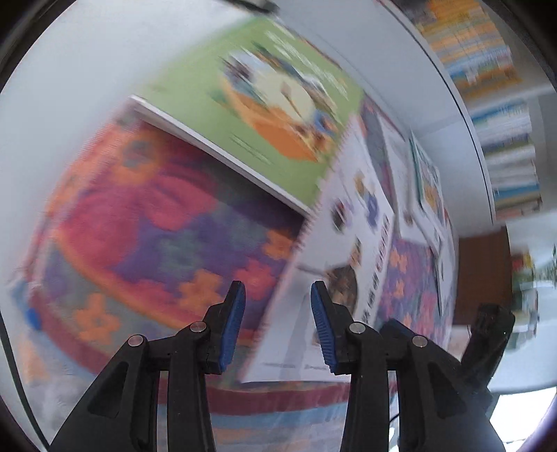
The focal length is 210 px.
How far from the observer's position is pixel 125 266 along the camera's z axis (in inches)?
4.15

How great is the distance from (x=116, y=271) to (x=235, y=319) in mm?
80

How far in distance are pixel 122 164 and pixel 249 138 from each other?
91mm

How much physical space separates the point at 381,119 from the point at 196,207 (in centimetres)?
36.6

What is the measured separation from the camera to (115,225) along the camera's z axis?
10.5cm

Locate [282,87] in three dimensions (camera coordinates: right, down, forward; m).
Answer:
(0.006, -0.137, 0.166)

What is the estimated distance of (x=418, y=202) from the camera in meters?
0.316

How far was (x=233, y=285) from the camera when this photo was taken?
0.364ft

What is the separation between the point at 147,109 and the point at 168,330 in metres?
0.141

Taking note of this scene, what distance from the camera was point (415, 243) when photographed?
31.1 centimetres

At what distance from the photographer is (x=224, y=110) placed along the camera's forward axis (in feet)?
0.437

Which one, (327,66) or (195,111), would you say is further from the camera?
(327,66)

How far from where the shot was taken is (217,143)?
0.129 meters

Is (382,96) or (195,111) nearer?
(195,111)

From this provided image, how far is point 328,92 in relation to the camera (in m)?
0.199

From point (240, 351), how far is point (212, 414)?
58mm

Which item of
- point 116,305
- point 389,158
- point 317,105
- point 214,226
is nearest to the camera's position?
point 116,305

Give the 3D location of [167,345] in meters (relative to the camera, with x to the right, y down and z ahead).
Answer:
(-0.044, 0.044, 0.070)

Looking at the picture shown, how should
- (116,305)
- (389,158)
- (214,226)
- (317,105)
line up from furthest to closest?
(389,158) > (317,105) > (214,226) > (116,305)

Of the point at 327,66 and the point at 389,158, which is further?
the point at 389,158

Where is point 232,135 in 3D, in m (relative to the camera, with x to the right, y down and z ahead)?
(-0.030, -0.068, 0.134)

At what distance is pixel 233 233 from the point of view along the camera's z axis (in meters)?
0.147

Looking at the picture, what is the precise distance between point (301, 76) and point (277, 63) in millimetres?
30
